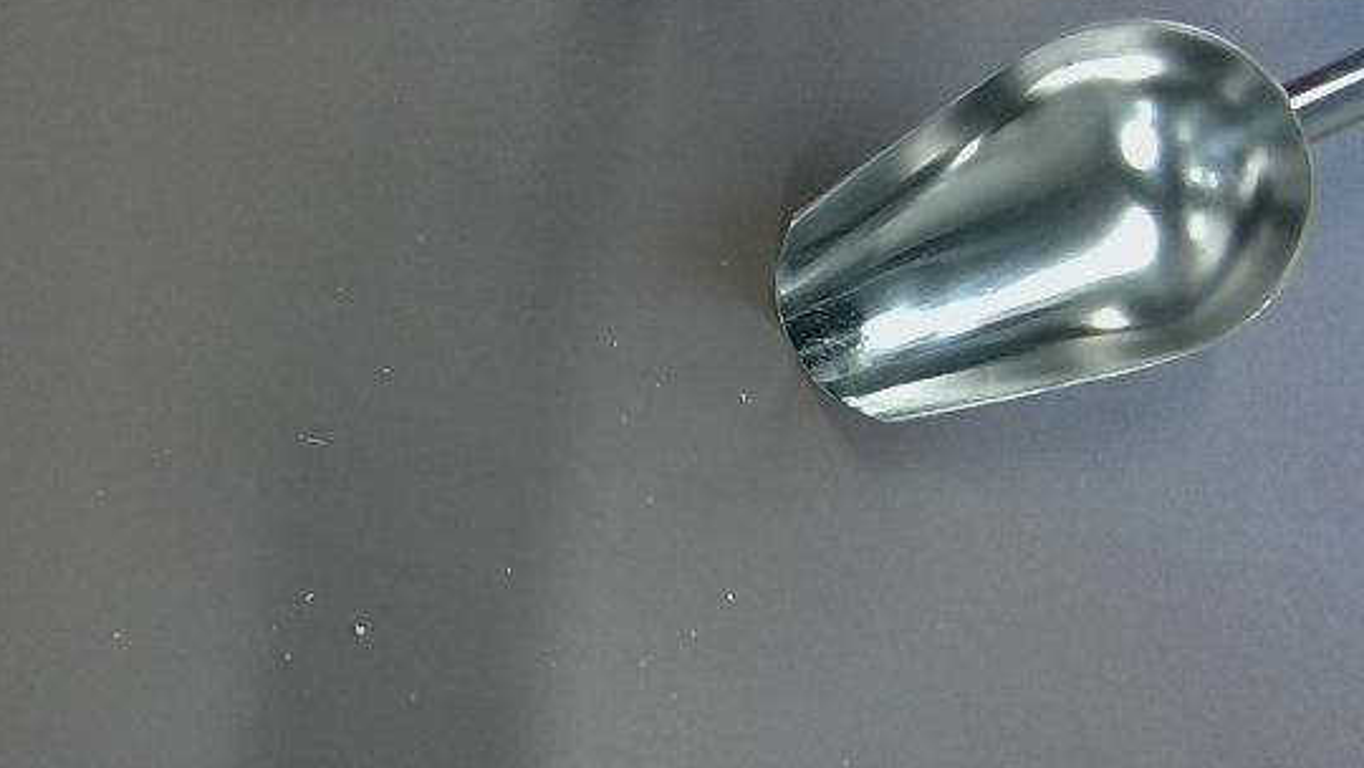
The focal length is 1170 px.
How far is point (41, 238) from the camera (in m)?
0.39
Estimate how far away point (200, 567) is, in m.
0.38
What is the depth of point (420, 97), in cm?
38.0
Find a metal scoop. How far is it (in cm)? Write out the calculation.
Location: (1097, 213)
Opposite edges: (777, 282), (1306, 149)
Size in pixels = √((1306 - 777)² + (282 - 149)²) = 545 px
Actual size ≈ 15.2 cm
Distance from the camera = focal length × actual size / size in pixels = 1170 × 15.2 / 545 = 32.6 cm
